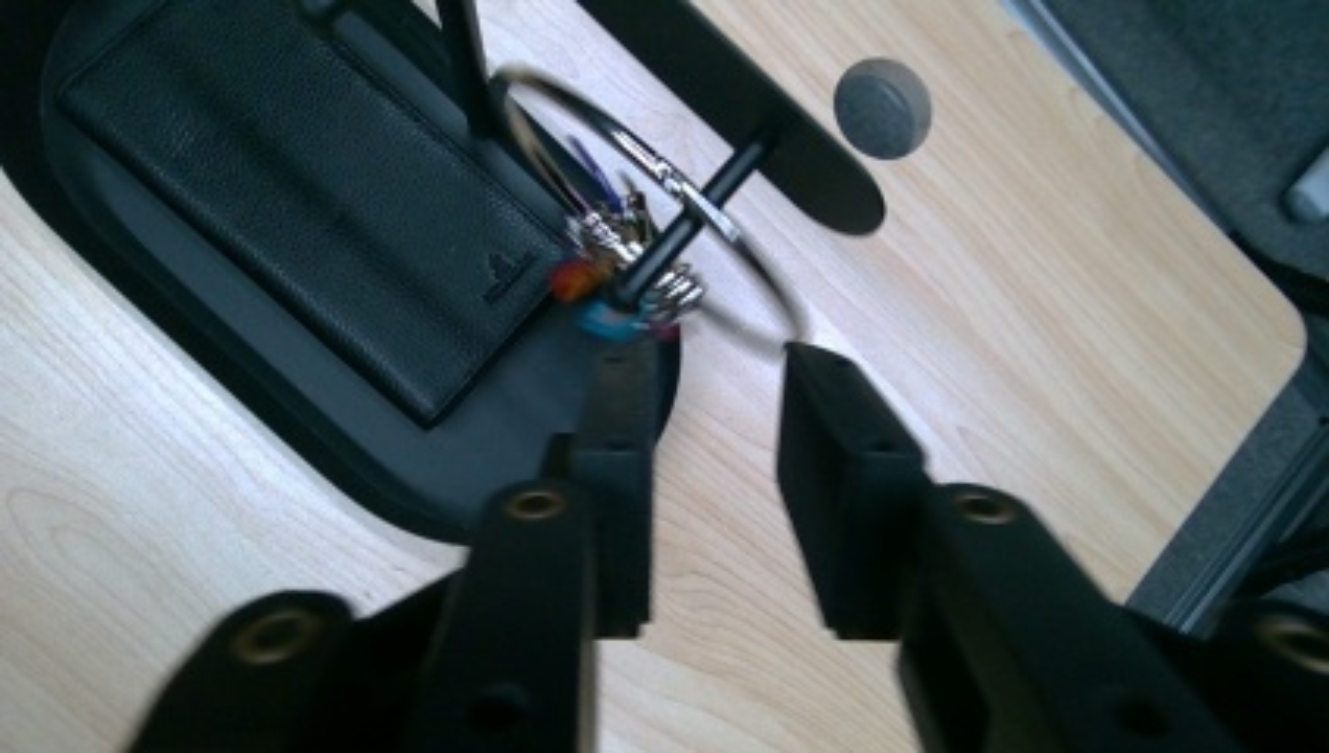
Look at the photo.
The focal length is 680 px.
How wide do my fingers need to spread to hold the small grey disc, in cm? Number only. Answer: 4.7
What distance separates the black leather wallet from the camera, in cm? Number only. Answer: 28.3
